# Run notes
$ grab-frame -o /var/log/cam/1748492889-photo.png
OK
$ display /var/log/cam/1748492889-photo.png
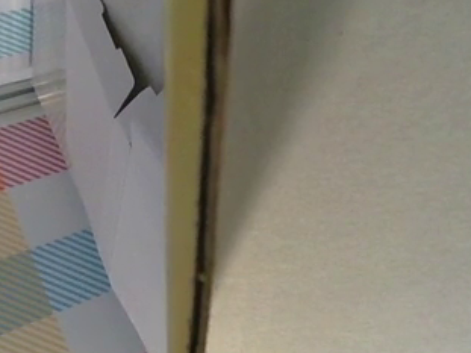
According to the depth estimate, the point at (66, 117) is 606 millimeters from the camera.
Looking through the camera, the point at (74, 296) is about 715 millimeters away.
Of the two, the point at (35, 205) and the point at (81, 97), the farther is the point at (35, 205).
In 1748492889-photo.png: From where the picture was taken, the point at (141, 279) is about 466 millimeters away.
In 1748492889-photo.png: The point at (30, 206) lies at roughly 742 millimeters from the camera.
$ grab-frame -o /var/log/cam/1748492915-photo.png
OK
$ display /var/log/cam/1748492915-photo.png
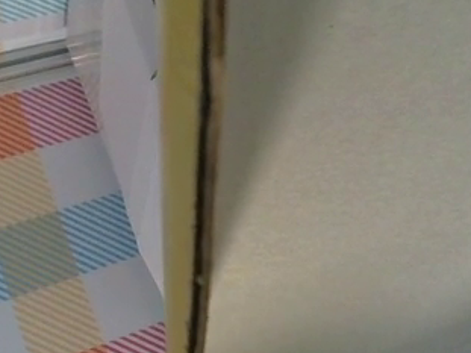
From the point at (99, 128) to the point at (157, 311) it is 236 millimeters.
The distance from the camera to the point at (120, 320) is 706 millimeters.
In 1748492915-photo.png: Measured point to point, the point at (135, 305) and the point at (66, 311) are 84 millimeters apart.
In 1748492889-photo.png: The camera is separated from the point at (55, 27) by 569 millimeters.
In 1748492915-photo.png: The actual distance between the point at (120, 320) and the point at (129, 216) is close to 128 millimeters.
